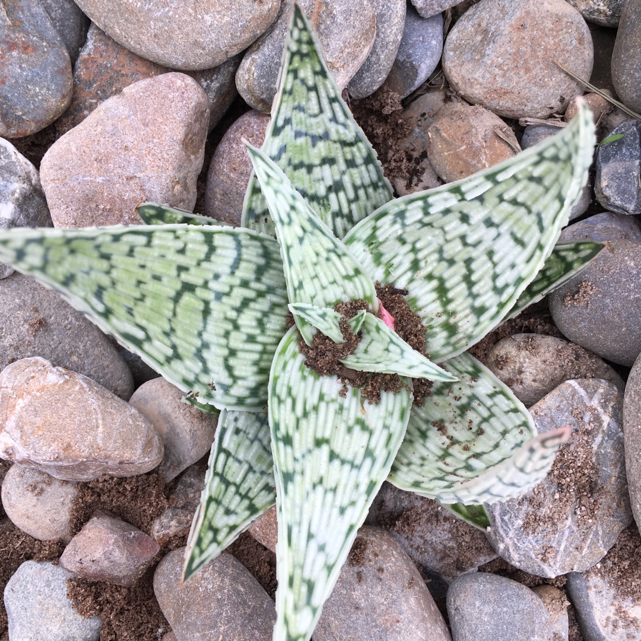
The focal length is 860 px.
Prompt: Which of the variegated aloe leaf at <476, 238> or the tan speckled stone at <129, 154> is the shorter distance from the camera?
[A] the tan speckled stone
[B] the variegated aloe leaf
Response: B

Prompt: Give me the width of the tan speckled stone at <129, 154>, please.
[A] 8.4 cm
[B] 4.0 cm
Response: B

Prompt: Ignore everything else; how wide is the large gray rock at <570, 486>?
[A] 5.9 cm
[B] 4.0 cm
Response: B

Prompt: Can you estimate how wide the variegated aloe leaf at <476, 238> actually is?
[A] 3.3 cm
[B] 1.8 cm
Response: A

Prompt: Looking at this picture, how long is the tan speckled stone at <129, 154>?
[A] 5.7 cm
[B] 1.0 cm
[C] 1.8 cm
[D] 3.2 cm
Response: A

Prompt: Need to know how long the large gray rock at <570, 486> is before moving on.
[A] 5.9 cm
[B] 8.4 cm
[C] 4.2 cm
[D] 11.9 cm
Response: A

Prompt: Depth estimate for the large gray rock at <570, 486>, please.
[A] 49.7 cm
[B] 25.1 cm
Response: B

